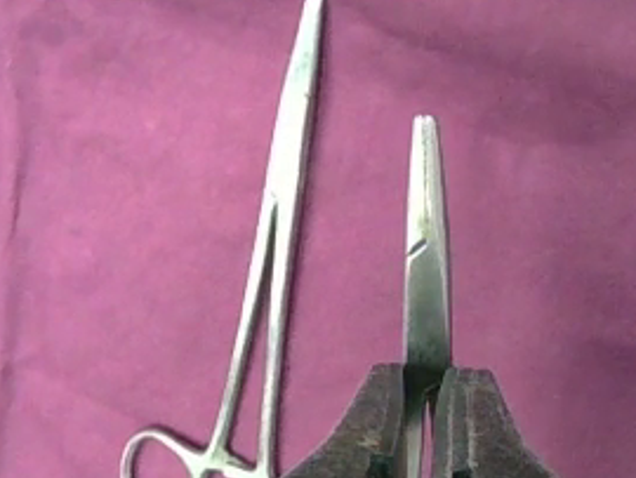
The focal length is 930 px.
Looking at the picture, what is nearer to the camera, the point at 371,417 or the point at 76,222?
the point at 371,417

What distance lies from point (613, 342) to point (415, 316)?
52 mm

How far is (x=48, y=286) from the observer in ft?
0.803

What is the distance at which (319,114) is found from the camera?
19.7 centimetres

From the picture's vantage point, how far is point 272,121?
7.94 inches

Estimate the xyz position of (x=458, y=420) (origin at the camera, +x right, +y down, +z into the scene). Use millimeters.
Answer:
(18, 23, 115)

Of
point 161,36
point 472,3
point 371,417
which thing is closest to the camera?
point 371,417

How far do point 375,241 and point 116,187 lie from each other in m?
0.068

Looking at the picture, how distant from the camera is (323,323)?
206 mm

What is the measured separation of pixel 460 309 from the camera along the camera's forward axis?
0.188 meters

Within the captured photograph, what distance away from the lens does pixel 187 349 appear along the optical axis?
22.7 centimetres

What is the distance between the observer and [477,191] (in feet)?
0.595

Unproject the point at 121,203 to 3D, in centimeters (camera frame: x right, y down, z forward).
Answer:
(-4.5, -0.8, 22.7)

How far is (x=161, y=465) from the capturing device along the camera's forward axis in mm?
239

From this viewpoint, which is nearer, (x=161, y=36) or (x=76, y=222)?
(x=161, y=36)

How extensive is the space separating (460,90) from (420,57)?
1.0 centimetres

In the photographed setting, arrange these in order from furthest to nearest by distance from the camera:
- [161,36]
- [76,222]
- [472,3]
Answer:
[76,222] → [161,36] → [472,3]

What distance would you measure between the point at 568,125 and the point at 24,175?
137 millimetres

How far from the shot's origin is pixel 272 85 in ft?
0.656

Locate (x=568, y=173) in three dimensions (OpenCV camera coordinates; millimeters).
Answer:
(47, -13, 171)

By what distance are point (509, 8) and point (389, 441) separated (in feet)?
0.308

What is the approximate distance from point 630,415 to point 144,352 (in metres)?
0.118
